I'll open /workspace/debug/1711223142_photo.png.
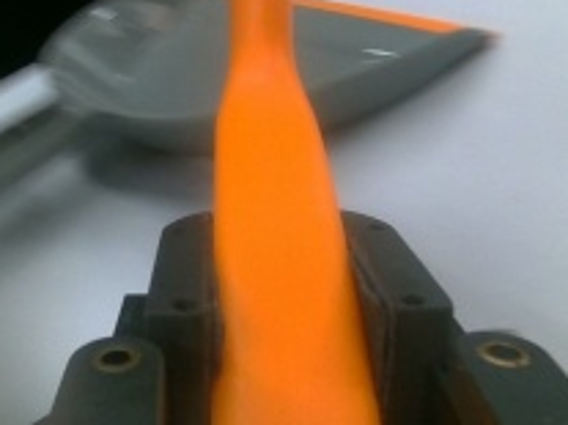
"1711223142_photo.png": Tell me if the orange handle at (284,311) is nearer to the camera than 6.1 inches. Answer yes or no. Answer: Yes.
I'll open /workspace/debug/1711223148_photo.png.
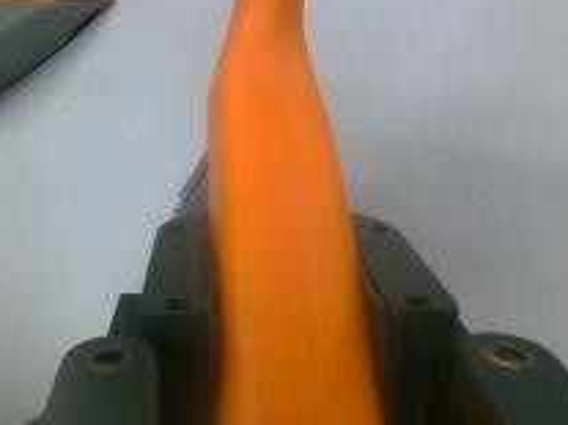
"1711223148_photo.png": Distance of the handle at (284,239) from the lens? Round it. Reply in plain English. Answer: From where the picture was taken, the handle at (284,239) is about 3 inches away.
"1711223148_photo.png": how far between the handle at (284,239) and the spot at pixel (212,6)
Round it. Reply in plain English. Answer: Between the handle at (284,239) and the spot at pixel (212,6), the distance is 8 inches.
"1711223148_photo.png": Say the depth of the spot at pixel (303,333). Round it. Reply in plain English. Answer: From the look of it, the spot at pixel (303,333) is 3 inches from the camera.
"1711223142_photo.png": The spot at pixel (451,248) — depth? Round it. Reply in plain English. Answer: The camera depth at the spot at pixel (451,248) is 7 inches.
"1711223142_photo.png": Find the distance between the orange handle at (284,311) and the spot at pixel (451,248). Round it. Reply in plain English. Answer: The distance separating the orange handle at (284,311) and the spot at pixel (451,248) is roughly 4 inches.
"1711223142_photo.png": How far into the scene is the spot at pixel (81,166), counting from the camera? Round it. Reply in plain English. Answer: The z-distance from the camera to the spot at pixel (81,166) is 10 inches.
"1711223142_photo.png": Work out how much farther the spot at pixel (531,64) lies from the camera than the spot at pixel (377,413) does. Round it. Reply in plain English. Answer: How much farther the spot at pixel (531,64) is than the spot at pixel (377,413) from the camera: 7 inches.
